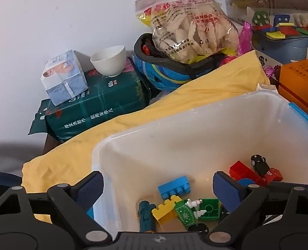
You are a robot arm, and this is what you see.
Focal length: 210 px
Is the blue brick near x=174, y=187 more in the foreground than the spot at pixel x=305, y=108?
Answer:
Yes.
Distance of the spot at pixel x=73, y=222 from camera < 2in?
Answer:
No.
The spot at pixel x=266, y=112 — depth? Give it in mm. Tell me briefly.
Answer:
The z-distance from the camera to the spot at pixel x=266, y=112 is 282mm.
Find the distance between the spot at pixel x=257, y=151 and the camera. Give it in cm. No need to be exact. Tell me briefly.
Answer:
The spot at pixel x=257, y=151 is at a depth of 33cm.
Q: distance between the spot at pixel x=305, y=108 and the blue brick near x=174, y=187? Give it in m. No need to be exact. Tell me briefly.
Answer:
Straight-line distance, the spot at pixel x=305, y=108 to the blue brick near x=174, y=187: 0.34m.
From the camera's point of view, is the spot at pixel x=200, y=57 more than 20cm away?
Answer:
Yes.
